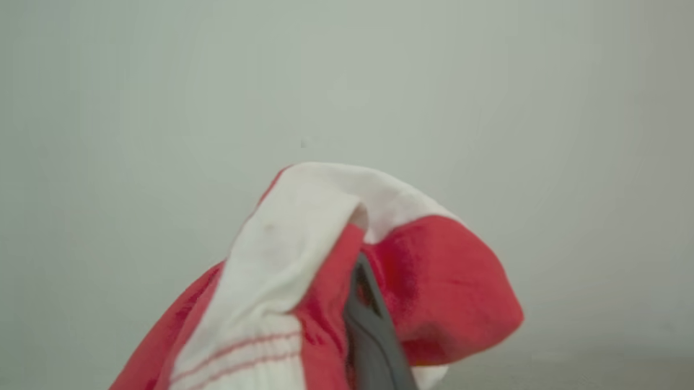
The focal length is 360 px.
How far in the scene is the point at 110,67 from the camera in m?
0.543

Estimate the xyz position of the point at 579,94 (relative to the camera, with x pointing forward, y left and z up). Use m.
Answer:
(0.626, -0.404, 0.174)

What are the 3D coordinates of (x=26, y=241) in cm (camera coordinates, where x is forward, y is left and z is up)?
(56.9, 54.5, -7.7)

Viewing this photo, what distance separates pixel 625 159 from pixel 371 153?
1.582 feet

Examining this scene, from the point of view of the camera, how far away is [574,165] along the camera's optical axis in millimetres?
648

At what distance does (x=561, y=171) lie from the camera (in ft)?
2.129

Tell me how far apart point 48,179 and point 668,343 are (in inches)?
51.70

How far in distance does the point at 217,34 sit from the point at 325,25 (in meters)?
0.163

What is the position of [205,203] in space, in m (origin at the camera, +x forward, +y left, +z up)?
(0.594, 0.239, -0.015)

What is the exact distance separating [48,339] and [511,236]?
0.892 m

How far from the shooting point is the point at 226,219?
0.602 meters

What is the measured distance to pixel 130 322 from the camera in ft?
2.021

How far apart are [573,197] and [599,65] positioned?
9.09 inches

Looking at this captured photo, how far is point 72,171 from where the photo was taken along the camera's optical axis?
0.561 metres

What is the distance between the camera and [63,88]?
0.540 meters

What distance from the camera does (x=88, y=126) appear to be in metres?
0.553

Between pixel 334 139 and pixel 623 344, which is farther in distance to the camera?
pixel 623 344

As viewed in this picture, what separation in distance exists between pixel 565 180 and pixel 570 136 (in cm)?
7.9

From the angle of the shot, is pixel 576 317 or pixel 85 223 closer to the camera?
pixel 85 223

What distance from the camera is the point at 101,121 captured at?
0.554m

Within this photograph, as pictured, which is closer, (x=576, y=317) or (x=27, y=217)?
(x=27, y=217)
